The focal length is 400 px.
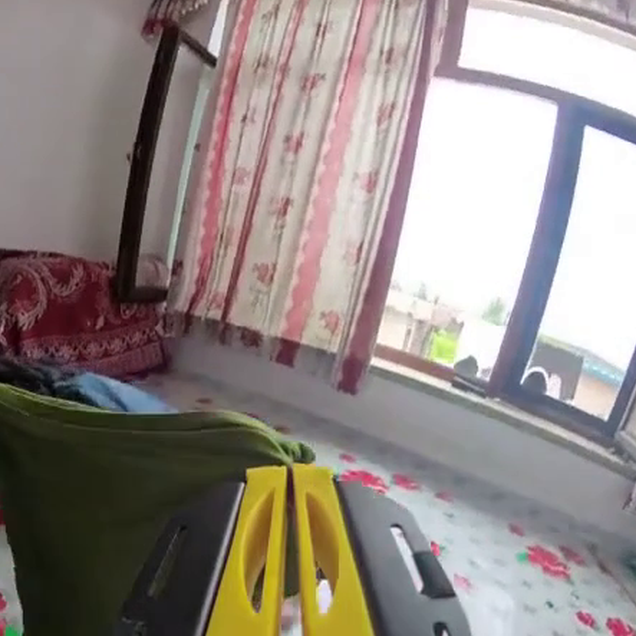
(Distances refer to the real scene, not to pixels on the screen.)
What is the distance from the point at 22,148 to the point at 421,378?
6.355ft

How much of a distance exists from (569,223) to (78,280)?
6.362 ft

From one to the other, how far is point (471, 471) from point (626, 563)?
727mm

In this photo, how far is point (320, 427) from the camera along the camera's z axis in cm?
154.9

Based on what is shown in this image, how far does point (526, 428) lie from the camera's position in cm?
133.6

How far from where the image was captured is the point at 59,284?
141.0 centimetres

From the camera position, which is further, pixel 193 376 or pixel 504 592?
pixel 193 376

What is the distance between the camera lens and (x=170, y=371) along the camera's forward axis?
1826 mm

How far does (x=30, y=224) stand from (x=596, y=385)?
8.227 ft

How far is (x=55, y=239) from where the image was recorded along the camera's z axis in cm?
171.0

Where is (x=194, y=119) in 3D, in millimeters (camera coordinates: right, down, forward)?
(-518, -945, 1791)

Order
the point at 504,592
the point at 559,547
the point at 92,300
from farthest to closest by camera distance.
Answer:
the point at 92,300, the point at 559,547, the point at 504,592

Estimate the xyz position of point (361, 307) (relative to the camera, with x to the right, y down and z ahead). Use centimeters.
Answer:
(15.6, -4.0, 152.3)

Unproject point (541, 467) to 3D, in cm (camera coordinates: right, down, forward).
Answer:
(83.9, 47.5, 130.6)

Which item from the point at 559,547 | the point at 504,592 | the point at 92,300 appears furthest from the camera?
the point at 92,300

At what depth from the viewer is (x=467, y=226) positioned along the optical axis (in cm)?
161.6

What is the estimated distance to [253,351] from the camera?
5.519 ft

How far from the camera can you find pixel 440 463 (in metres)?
1.432

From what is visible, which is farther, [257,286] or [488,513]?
[257,286]

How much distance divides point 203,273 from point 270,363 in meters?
0.500

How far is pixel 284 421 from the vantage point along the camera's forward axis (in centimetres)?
151.3

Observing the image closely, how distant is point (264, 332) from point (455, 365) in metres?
0.784

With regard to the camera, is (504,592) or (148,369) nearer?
(504,592)
